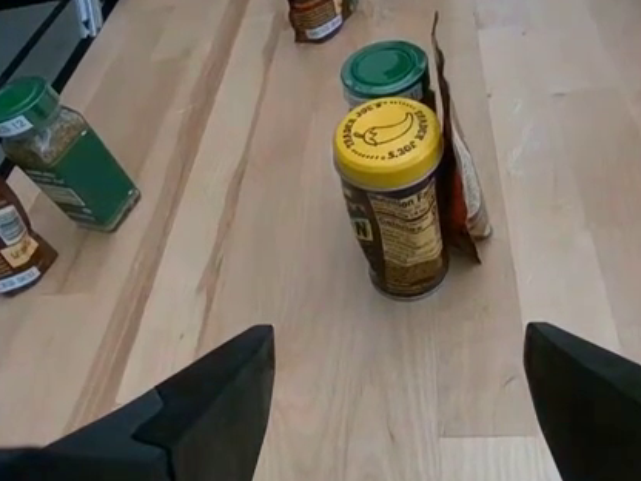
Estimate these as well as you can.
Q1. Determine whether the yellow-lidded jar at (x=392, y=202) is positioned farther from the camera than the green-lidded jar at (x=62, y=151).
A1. no

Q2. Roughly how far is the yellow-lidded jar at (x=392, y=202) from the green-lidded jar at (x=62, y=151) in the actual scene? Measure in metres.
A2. 0.230

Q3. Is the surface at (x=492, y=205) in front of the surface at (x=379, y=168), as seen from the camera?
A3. no

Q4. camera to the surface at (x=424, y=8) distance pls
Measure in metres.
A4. 0.470

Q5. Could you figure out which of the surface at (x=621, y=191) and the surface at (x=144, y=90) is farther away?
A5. surface at (x=144, y=90)

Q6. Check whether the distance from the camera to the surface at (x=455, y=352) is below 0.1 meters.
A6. no

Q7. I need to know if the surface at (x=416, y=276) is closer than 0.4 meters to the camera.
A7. yes

